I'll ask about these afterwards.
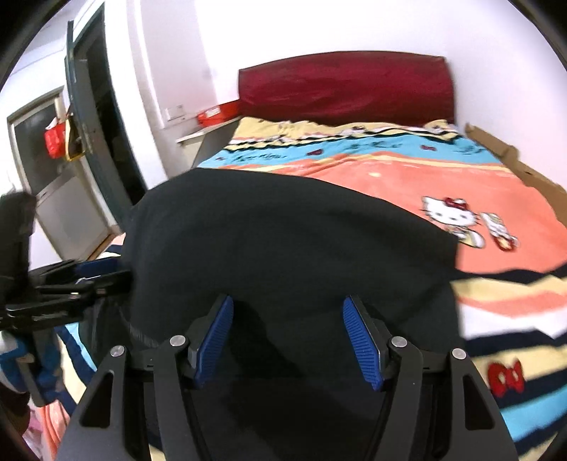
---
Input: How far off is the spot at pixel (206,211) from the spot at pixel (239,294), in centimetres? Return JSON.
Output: {"estimate_cm": 6.1}
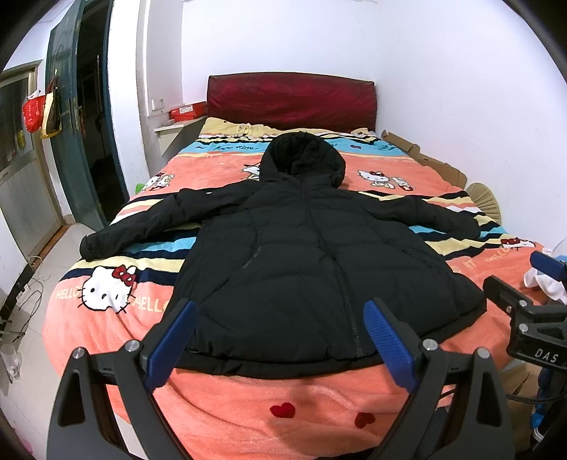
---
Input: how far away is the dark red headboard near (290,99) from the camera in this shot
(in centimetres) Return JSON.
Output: {"estimate_cm": 153.0}
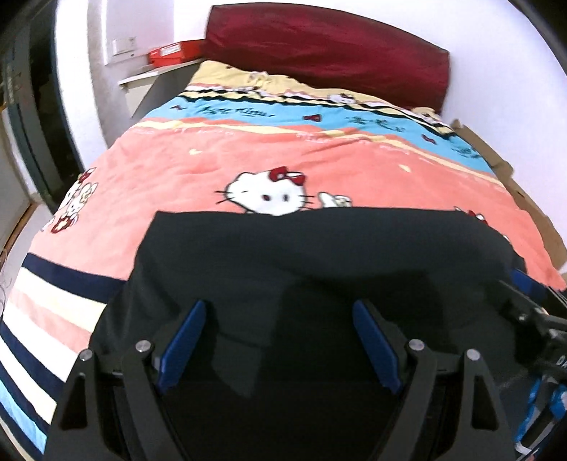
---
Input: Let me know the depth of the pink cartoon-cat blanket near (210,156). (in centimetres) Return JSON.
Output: {"estimate_cm": 44.9}
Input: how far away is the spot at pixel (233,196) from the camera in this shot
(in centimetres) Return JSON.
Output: {"estimate_cm": 34.6}
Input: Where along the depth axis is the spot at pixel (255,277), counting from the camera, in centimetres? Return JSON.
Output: {"estimate_cm": 12.3}
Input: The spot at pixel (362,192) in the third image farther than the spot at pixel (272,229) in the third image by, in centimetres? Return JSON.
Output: {"estimate_cm": 27.8}
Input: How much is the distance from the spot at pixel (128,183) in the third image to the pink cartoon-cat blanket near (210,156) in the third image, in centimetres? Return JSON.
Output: {"estimate_cm": 18.6}
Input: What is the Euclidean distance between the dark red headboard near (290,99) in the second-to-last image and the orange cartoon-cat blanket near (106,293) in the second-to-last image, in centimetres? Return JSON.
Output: {"estimate_cm": 179.1}
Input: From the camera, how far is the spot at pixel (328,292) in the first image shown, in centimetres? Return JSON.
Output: {"estimate_cm": 12.7}
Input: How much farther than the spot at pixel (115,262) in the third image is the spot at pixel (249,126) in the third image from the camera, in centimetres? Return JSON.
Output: {"estimate_cm": 36.5}
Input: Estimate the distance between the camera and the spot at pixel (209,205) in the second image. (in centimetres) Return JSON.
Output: {"estimate_cm": 51.8}
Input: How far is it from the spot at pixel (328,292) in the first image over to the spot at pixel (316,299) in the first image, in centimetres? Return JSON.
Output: {"estimate_cm": 0.9}
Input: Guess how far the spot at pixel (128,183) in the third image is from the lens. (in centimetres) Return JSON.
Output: {"estimate_cm": 35.6}
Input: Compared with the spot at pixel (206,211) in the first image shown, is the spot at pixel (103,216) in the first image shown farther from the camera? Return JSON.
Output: {"estimate": true}
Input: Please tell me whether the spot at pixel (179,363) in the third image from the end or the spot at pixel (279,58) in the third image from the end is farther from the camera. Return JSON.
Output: {"estimate": "spot at pixel (279,58) in the third image from the end"}
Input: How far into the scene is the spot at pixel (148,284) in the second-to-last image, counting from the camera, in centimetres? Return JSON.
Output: {"estimate_cm": 34.7}
